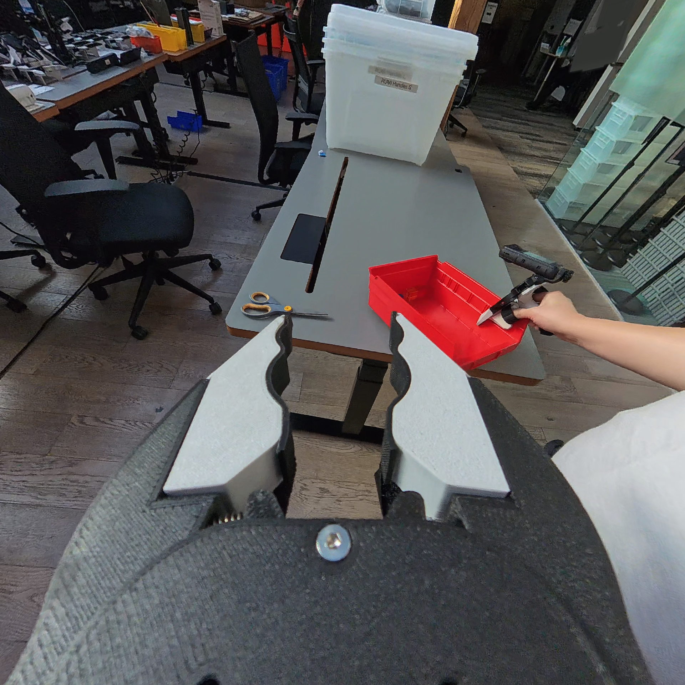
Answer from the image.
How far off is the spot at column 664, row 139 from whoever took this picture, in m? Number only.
2.096
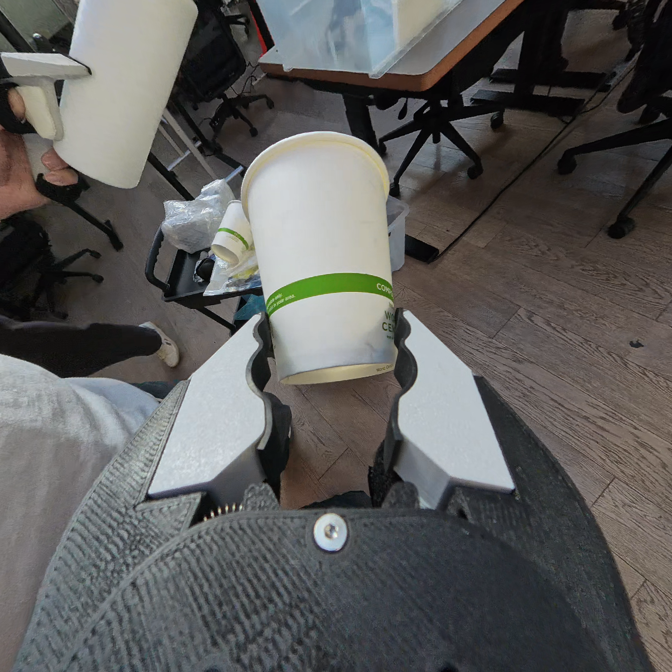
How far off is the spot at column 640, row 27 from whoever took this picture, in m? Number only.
1.021
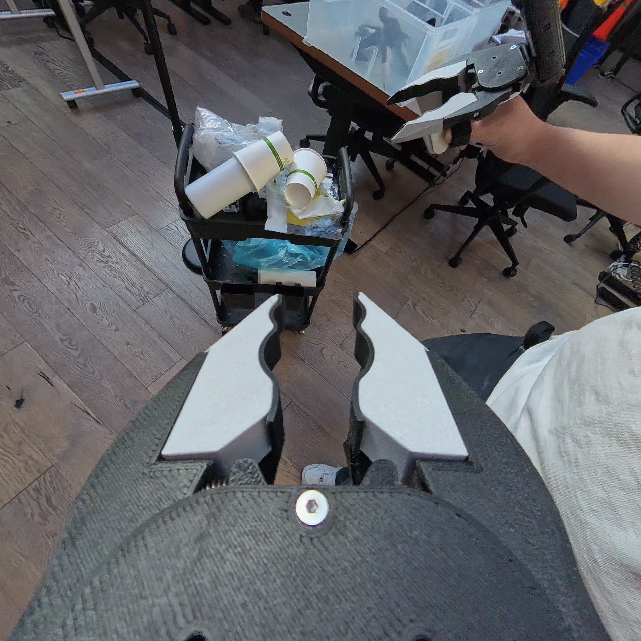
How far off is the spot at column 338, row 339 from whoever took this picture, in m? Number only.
1.279
